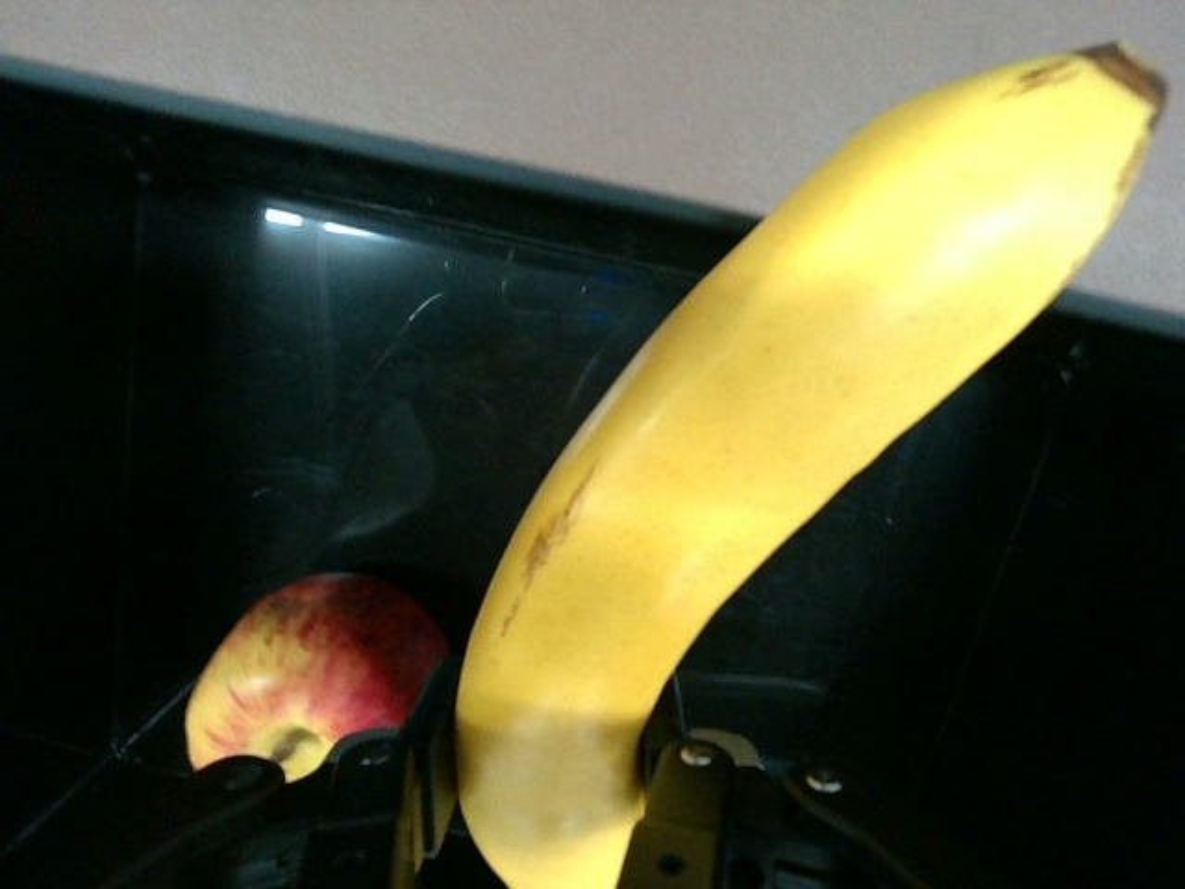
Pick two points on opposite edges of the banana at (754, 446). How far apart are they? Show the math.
Physical span ~ 15.0 cm
Edge pixels: (469, 827), (1047, 57)
Span in the image = sqrt((1047 - 469)**2 + (827 - 57)**2) = 963 px
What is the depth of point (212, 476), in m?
0.241
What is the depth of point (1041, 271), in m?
0.089
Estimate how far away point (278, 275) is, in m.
0.225
